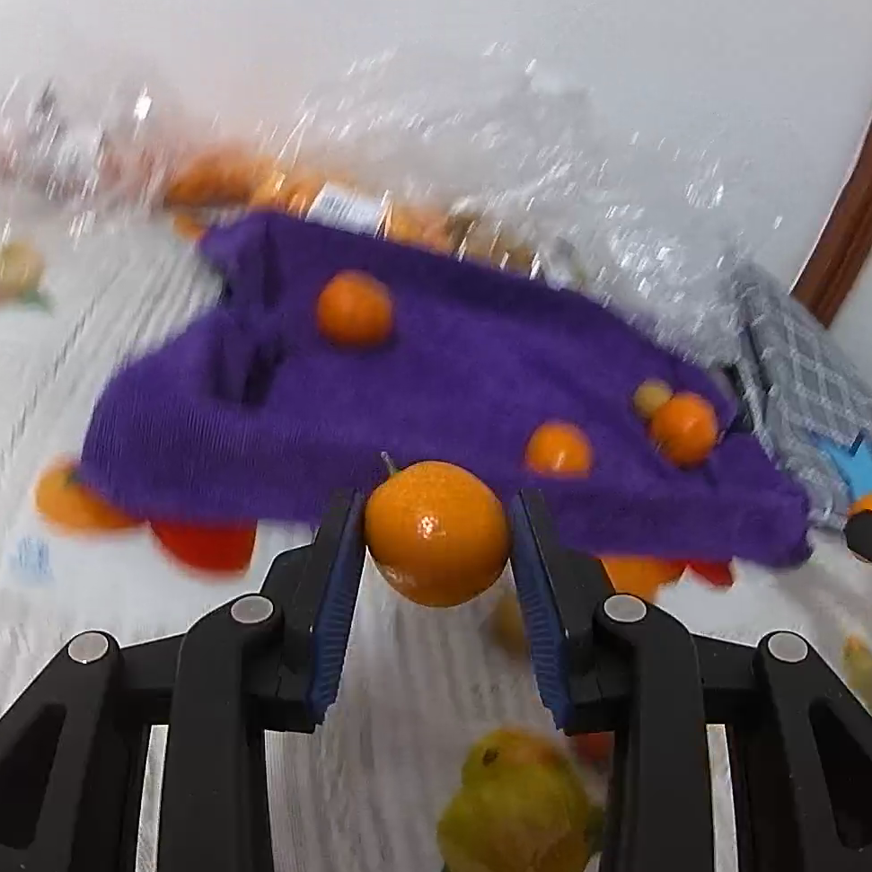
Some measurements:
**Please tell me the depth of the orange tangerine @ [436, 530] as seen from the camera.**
approximately 11.0 centimetres

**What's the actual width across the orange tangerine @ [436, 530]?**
approximately 3.0 centimetres

